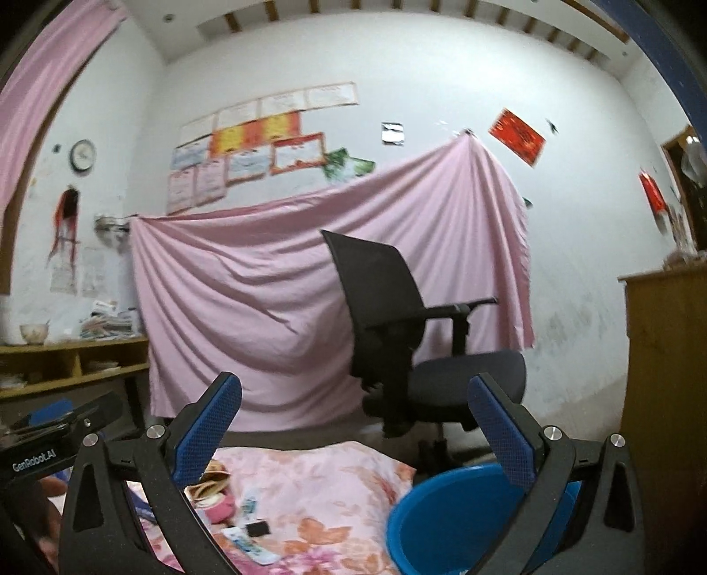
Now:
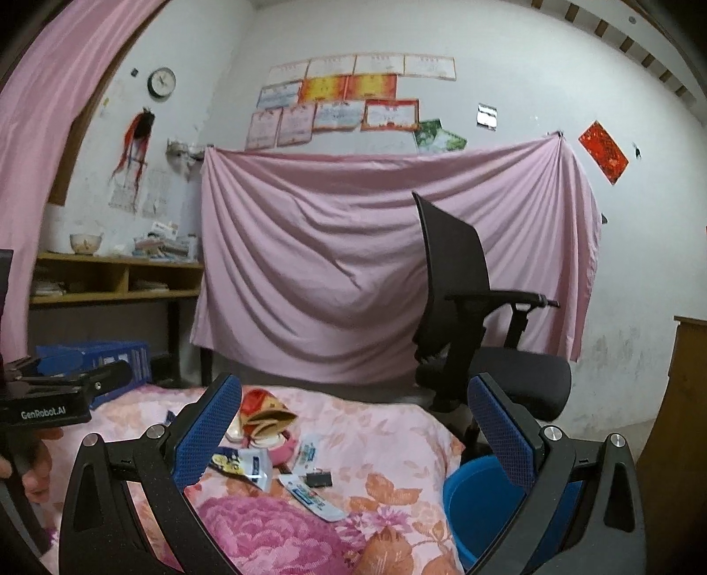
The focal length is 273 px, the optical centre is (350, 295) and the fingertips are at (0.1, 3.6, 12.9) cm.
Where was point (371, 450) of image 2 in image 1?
[304, 495]
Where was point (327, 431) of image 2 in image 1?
[266, 483]
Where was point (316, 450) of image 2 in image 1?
[257, 503]
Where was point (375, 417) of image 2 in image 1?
[308, 462]
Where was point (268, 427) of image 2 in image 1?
[208, 488]
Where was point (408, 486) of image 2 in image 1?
[337, 525]
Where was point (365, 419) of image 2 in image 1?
[298, 466]
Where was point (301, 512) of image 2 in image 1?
[241, 558]
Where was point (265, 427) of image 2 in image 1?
[205, 488]
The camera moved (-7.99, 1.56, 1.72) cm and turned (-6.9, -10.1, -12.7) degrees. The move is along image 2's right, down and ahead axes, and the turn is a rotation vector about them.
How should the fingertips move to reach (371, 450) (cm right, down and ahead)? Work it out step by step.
Same point in image 1: (304, 495)
Lens distortion: too large to triangulate
Depth by eye ≈ 28.3 cm
Right of the camera ≈ 2.4 cm
Down from the camera ≈ 18.3 cm
Offset = (right, down, depth) - fingertips = (2.4, 18.3, 28.3) - (0.1, 3.6, 12.9) = (2.3, 14.7, 15.4) cm
If I closed now, would that point be between the fingertips? no
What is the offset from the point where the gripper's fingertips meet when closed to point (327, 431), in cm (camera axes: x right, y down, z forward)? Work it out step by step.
Same point in image 1: (266, 483)
Lens distortion: too large to triangulate
Depth by eye ≈ 32.4 cm
Right of the camera ≈ -3.0 cm
Down from the camera ≈ 17.8 cm
Offset = (right, down, depth) - fingertips = (-3.0, 17.8, 32.4) - (0.1, 3.6, 12.9) = (-3.1, 14.2, 19.5) cm
If I closed now, would that point be between the fingertips? no
